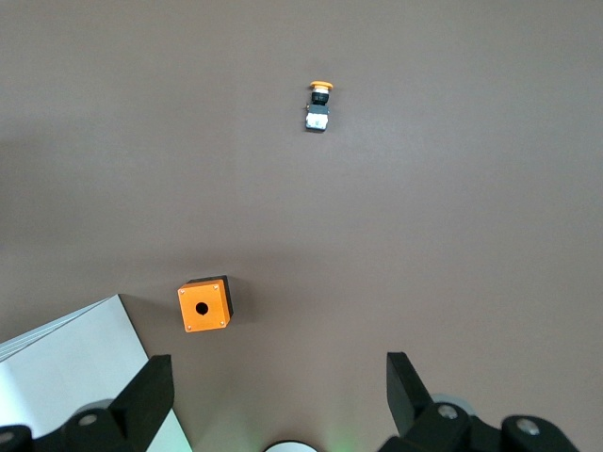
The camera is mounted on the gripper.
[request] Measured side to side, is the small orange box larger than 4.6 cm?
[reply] Yep.
